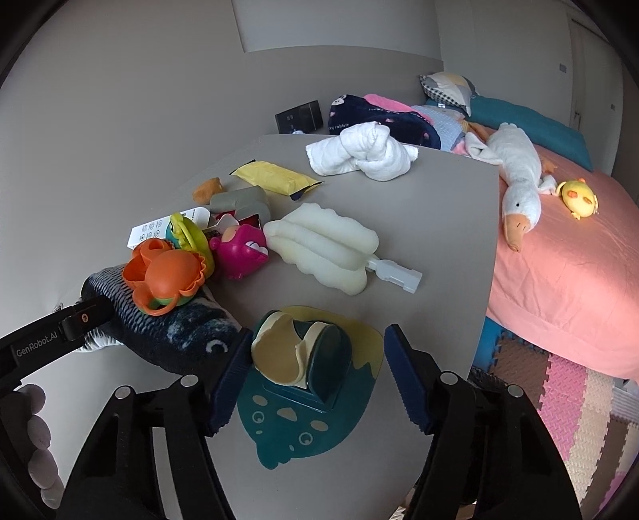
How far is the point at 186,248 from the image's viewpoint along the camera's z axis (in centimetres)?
15.2

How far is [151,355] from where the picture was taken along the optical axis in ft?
0.393

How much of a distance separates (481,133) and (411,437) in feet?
5.171

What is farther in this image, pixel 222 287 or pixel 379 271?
pixel 222 287

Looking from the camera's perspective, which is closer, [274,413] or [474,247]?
[274,413]

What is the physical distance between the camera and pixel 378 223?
22.0 centimetres

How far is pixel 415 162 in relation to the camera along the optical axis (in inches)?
11.66

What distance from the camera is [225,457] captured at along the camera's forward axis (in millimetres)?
106

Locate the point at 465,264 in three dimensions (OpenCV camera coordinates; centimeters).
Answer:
(11.8, -0.4, 17.2)

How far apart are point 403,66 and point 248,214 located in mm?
1400

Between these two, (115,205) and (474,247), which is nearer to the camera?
(474,247)

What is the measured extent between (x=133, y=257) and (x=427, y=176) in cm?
31.6

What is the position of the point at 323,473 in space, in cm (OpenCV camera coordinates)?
(0.2, 10.8, 9.7)

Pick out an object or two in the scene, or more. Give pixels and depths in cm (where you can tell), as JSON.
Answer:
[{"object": "small yellow chick toy", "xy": [579, 198]}, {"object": "white lumpy sponge brush", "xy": [324, 248], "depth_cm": 16.3}, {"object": "white plush goose", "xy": [515, 180], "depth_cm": 58.9}, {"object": "knotted white towel", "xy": [364, 156], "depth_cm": 25.1}, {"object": "pink toy", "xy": [240, 252], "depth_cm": 17.0}, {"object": "pink-sheeted bed", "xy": [567, 256]}]

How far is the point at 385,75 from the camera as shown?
83.7 centimetres

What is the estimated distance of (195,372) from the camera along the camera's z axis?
0.076 meters

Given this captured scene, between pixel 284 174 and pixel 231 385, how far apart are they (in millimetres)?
246

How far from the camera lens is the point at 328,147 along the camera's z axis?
0.265 m
